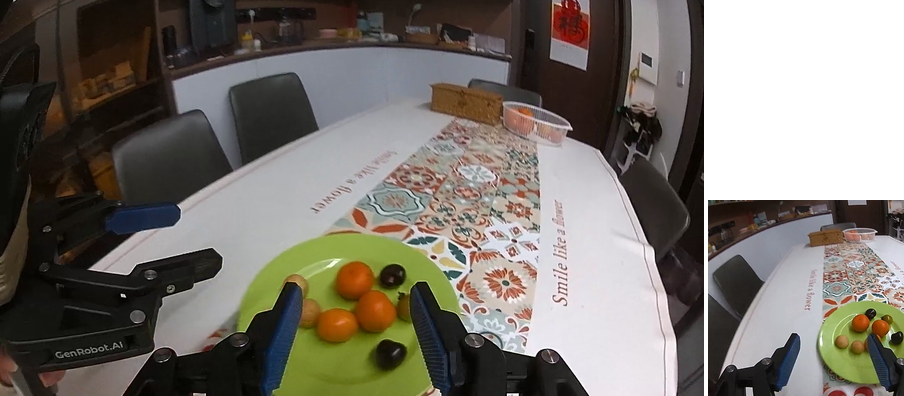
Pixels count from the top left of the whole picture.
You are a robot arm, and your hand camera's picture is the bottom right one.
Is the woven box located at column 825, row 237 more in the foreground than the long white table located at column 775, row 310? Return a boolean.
False
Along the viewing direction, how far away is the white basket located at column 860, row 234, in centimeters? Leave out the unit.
79.5
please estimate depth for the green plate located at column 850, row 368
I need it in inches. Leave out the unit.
8.4
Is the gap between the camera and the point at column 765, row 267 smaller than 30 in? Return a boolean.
False
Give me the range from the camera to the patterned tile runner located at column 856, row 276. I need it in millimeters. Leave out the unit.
487
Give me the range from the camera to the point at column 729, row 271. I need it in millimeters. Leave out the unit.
898
